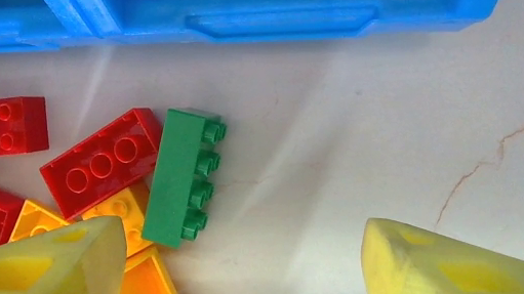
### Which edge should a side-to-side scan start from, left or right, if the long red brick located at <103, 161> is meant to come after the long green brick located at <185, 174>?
Right

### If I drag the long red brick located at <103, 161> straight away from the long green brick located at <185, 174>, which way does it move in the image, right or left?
Left

